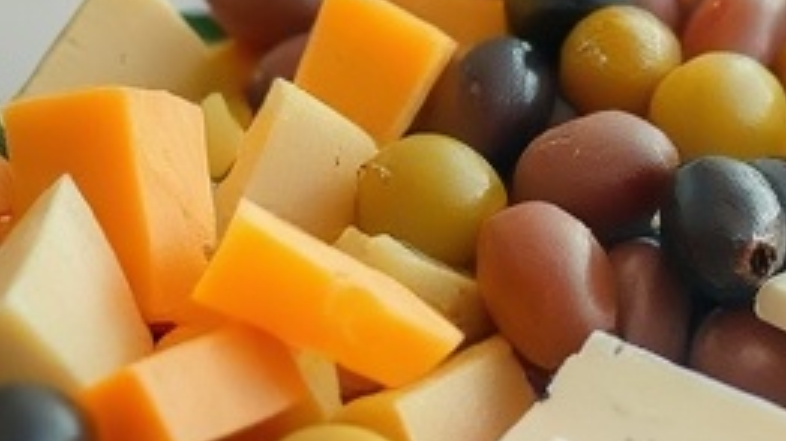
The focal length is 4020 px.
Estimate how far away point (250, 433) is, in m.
0.532
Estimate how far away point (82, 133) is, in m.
0.560
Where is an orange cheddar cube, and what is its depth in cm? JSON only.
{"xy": [322, 298], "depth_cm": 53.2}
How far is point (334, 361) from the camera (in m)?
0.540
